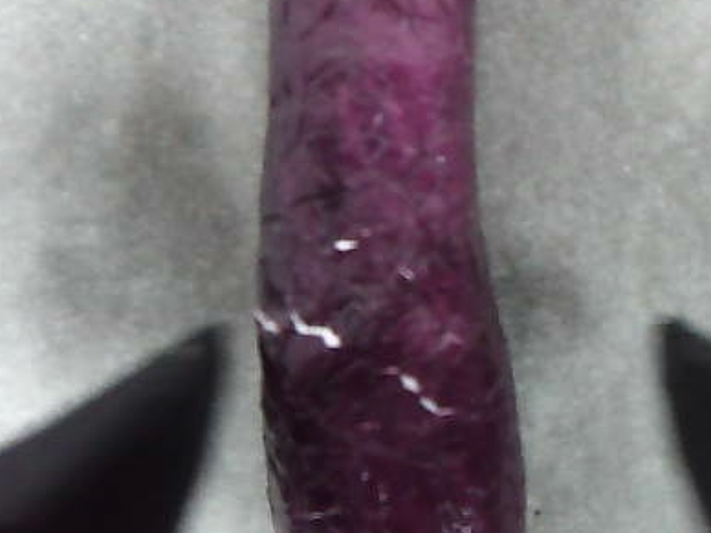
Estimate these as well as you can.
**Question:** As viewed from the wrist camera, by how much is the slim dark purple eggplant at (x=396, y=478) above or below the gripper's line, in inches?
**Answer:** 0.3 down

